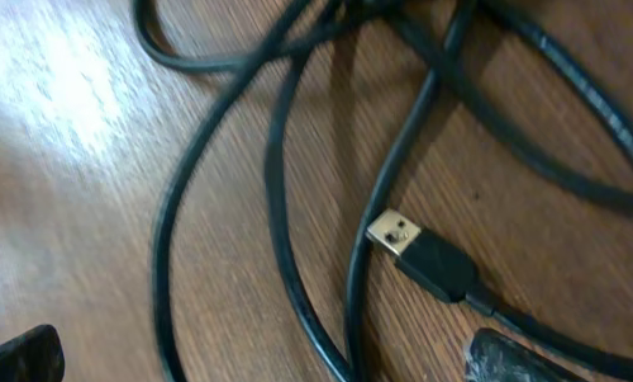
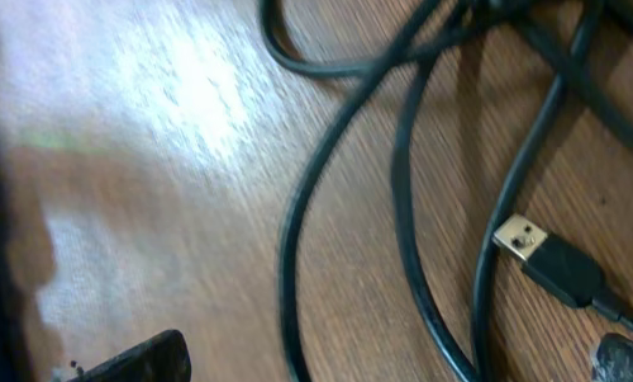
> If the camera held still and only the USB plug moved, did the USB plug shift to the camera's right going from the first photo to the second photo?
yes
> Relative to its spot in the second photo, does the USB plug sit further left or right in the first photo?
left
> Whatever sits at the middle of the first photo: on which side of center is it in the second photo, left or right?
right
